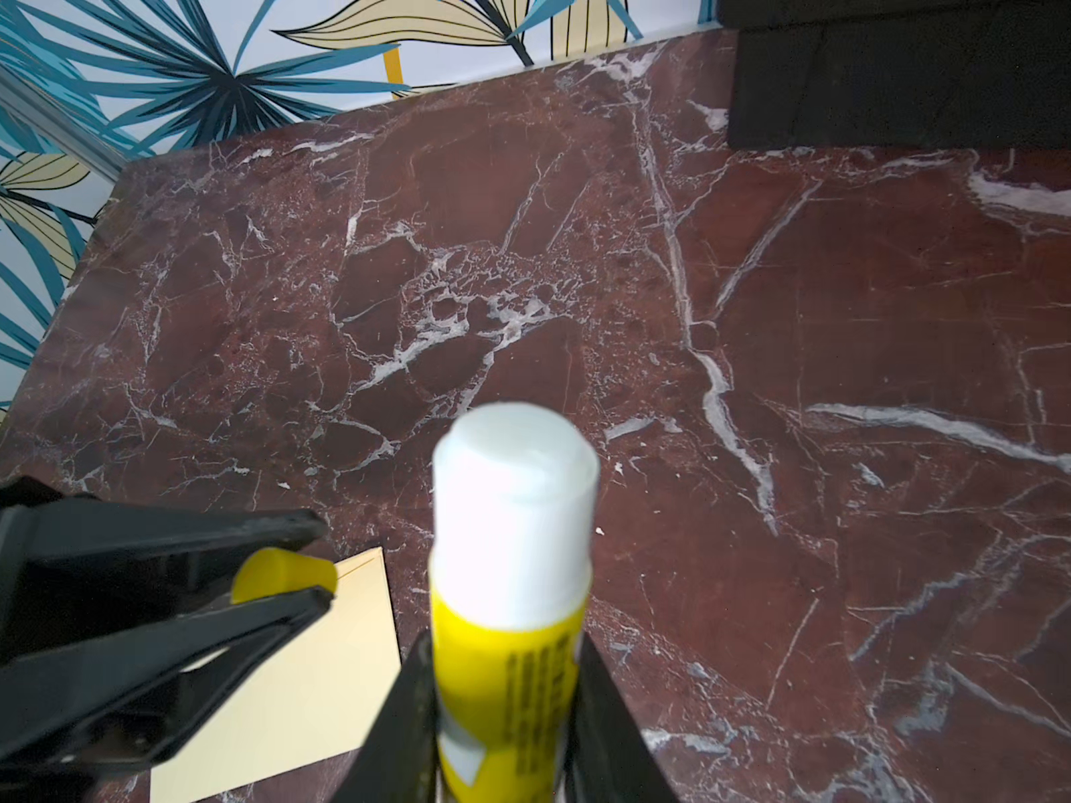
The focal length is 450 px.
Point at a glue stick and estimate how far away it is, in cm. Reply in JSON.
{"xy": [517, 464], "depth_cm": 5.8}
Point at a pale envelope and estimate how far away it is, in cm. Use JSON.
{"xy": [302, 709], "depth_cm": 31.6}
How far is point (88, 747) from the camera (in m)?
0.127
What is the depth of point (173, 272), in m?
0.542
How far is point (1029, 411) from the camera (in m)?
0.241
